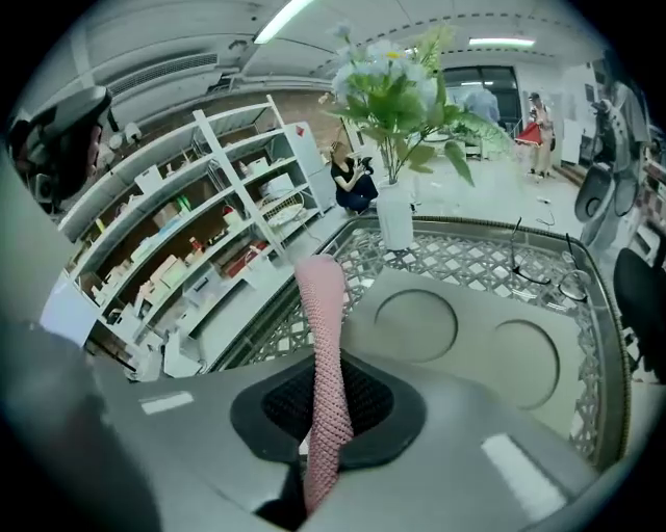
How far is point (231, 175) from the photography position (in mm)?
1387

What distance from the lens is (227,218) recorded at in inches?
62.25

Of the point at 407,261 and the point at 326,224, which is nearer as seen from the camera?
the point at 407,261

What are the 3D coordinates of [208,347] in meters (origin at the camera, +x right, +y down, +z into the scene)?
(-1.280, 0.808, 1.279)

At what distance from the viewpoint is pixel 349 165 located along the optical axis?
1.674 meters

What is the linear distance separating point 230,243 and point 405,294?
2.494 m

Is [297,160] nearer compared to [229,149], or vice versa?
[229,149]

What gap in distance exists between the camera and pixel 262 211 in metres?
1.845

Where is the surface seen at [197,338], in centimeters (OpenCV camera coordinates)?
(-158.1, 80.3, 141.5)

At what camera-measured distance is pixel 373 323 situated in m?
0.163

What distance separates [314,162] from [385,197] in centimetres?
254.1

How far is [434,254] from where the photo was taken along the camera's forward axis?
0.269 m

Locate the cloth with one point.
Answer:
(321, 311)

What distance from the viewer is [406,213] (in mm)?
257

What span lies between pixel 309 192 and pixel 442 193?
1921 mm

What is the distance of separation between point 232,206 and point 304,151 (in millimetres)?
1339

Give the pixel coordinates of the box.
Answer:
[474,338]

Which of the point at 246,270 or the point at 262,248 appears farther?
the point at 262,248

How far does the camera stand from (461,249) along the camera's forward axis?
0.245 m
